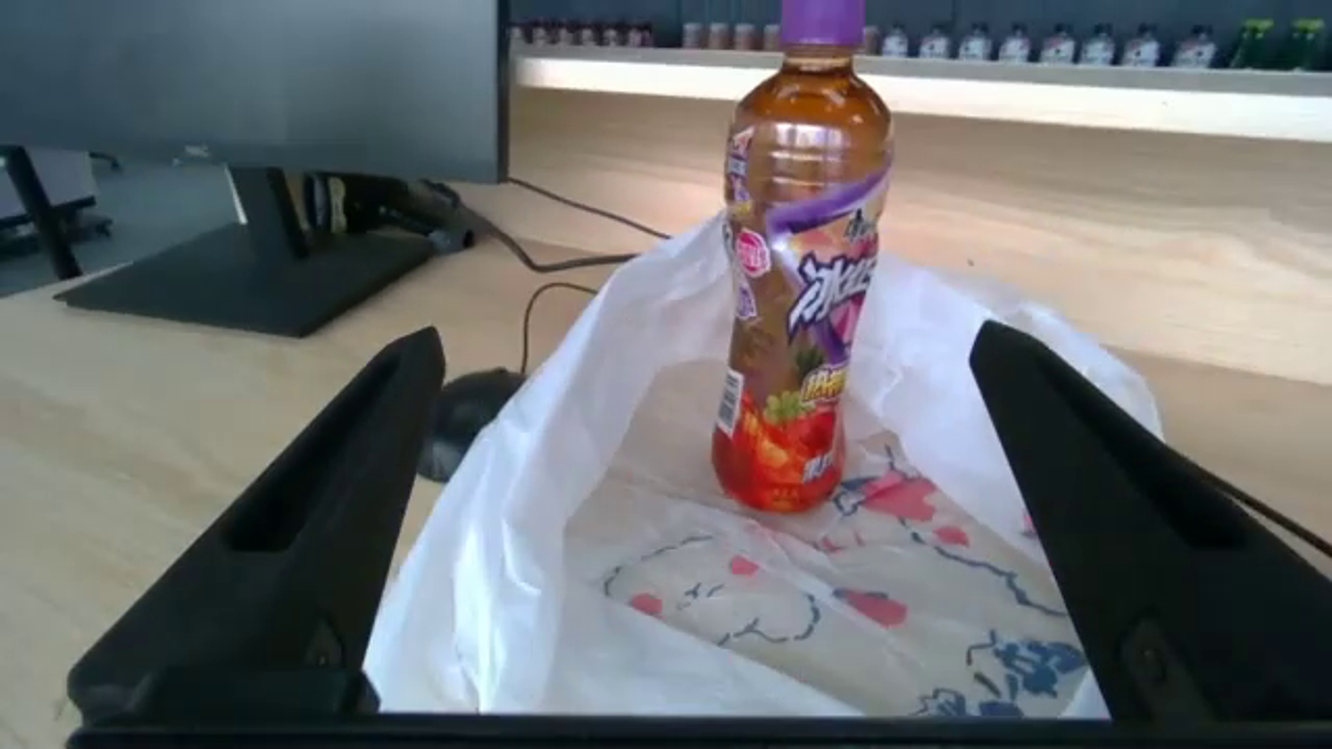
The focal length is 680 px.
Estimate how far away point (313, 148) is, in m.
0.509
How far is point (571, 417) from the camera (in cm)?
28.1
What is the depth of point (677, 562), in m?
0.308
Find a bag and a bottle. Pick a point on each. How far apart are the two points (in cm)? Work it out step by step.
Bag: pixel (791, 562), depth ≈ 30.6 cm
Bottle: pixel (802, 292), depth ≈ 27.3 cm
Offset in the image plane ≈ 11.8 cm
Depth offset = 30.6 - 27.3 = 3.3 cm
Straight-line distance = sqrt(offset in the image plane^2 + depth offset^2) = sqrt(11.8^2 + 3.3^2) = 12.3 cm
